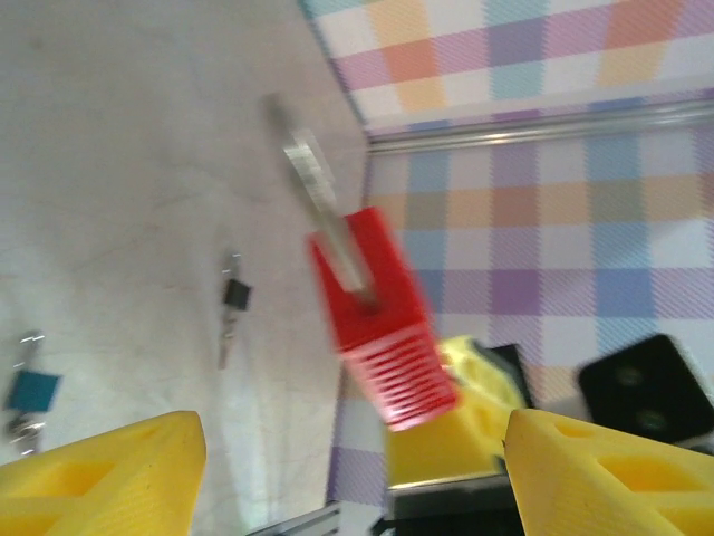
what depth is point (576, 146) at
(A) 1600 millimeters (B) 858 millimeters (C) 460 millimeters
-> B
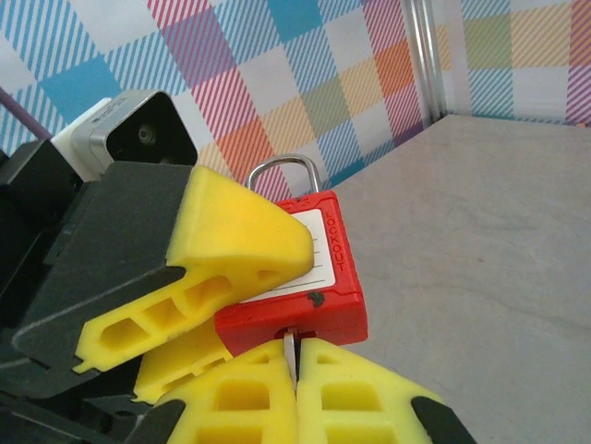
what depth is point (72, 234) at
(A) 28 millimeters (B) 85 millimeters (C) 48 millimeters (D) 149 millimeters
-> B
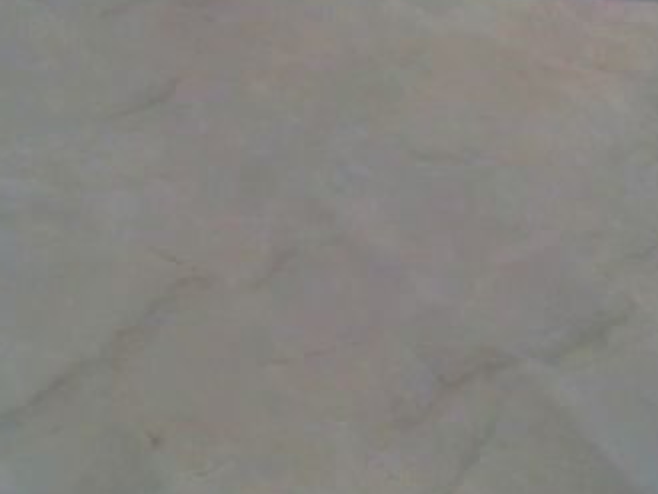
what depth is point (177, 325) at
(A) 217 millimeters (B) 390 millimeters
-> B
